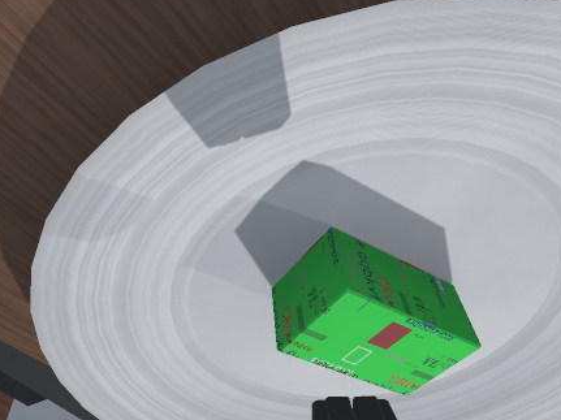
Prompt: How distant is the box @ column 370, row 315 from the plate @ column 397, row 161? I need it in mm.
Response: 53 mm

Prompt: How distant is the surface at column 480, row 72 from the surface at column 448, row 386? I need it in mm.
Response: 182 mm

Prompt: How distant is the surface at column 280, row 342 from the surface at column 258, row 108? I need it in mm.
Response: 89 mm

